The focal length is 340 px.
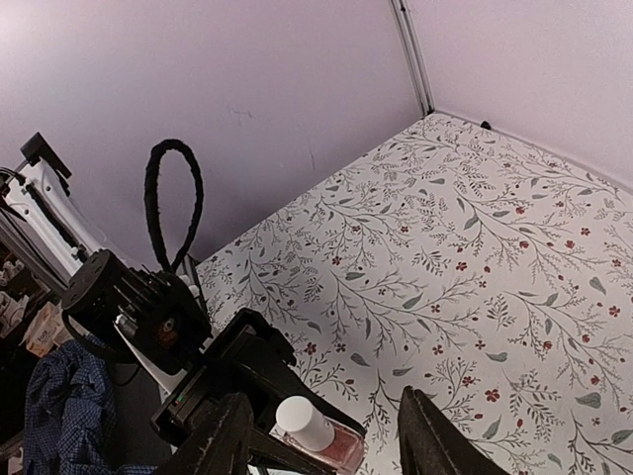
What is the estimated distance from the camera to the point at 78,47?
1.464 ft

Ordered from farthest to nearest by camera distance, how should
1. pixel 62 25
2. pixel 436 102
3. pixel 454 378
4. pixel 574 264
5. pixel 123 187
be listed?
pixel 436 102 → pixel 123 187 → pixel 62 25 → pixel 574 264 → pixel 454 378

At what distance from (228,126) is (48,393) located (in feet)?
2.251

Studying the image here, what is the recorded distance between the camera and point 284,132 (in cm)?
73.0

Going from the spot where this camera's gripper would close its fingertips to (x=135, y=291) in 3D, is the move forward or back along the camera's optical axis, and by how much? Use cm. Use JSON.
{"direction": "forward", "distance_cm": 3.4}

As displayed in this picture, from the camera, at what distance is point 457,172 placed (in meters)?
0.607

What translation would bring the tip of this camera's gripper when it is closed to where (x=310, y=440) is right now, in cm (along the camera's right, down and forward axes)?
(-0.5, 3.5, 3.2)

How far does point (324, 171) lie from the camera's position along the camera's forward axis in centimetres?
82.6

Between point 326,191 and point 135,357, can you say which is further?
point 326,191

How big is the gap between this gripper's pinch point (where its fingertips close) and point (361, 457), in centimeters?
7.4

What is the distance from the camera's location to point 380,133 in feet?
2.771

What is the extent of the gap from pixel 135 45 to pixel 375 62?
539mm

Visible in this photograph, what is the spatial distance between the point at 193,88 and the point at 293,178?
1.039 ft

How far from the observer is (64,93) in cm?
47.4

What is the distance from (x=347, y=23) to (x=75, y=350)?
3.129ft

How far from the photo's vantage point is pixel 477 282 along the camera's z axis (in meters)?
0.433

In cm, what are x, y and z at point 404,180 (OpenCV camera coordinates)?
(17.1, -11.0, 65.1)

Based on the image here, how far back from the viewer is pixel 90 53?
1.523 ft

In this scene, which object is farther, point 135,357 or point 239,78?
point 239,78

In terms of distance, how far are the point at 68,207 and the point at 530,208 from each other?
0.643m

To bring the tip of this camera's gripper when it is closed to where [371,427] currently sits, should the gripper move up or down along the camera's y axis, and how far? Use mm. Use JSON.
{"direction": "down", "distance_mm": 174}

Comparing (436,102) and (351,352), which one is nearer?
(351,352)

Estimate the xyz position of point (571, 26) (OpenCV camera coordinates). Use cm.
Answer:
(40.4, -33.4, 35.8)

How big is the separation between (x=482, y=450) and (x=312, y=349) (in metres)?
0.268

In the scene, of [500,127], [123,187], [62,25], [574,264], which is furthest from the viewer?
[500,127]

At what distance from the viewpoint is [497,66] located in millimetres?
562

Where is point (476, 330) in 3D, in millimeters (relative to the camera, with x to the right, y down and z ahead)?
(202, 120, 387)
